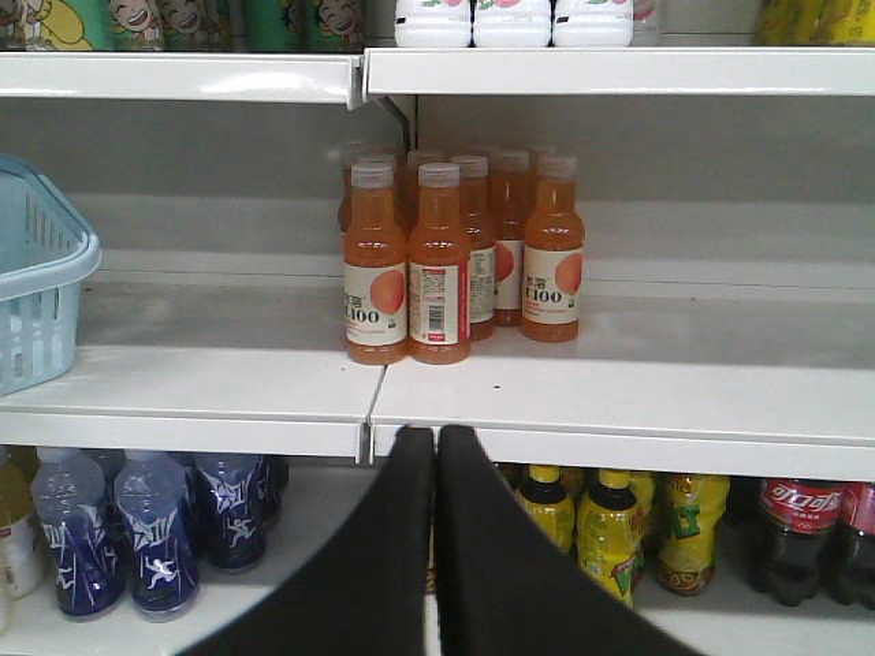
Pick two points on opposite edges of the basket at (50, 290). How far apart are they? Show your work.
True span: about 18.9 cm
Opposite edges: (50, 183), (50, 379)
Span in the image = 379 - 183 = 196 px
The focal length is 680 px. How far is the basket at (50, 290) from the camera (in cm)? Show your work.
Depth = focal length * true span / span in the image = 680 * 18.9 / 196 = 65.6 cm
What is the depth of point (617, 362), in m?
0.691
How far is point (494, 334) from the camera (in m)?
0.757
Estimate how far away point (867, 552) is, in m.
0.737
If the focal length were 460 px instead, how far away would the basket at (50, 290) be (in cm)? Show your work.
Depth = focal length * true span / span in the image = 460 * 18.9 / 196 = 44.4 cm
